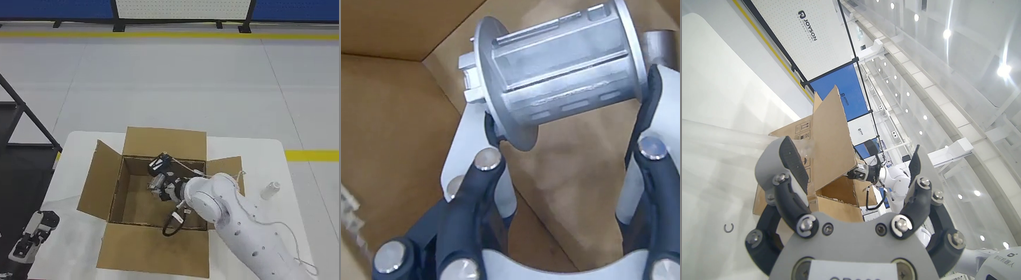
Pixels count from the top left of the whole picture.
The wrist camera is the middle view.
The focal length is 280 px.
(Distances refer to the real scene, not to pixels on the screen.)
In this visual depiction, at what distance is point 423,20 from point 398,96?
66 millimetres

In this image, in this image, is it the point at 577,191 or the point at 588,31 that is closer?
the point at 588,31

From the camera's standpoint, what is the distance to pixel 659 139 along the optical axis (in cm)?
8.0

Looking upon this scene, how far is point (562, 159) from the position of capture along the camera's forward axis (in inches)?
10.85

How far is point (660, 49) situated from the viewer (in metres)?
0.207

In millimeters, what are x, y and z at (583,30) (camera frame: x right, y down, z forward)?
(26, -39, 100)

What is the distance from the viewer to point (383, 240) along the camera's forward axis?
17.9 cm

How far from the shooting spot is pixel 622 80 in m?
0.100

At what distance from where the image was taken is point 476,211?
0.264 ft

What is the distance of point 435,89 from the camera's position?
29.5cm

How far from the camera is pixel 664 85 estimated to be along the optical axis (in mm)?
91

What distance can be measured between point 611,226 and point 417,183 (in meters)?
0.170

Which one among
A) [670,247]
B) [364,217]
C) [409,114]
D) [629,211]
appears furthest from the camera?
[409,114]

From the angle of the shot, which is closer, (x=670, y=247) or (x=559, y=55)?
(x=670, y=247)

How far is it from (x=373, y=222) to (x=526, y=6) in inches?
7.92

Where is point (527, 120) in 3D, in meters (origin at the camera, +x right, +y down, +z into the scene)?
(0.006, -0.007, 0.122)
